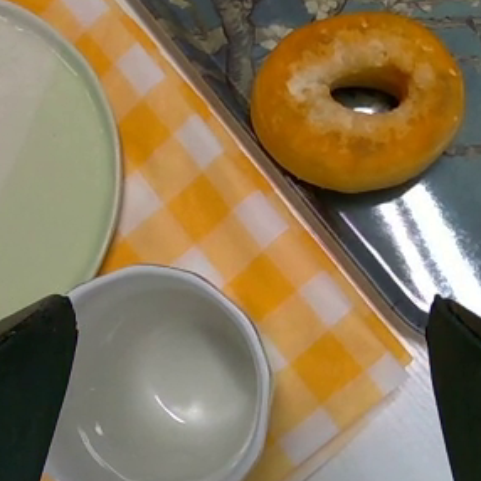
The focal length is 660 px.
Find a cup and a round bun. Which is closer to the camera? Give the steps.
Cup: pixel (160, 433), depth ≈ 26.1 cm
Round bun: pixel (335, 147), depth ≈ 29.2 cm
Compare the depths: 26.1 < 29.2
Closer to the camera: cup
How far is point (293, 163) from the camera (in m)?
0.302
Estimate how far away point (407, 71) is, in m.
0.301
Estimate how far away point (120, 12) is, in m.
0.345
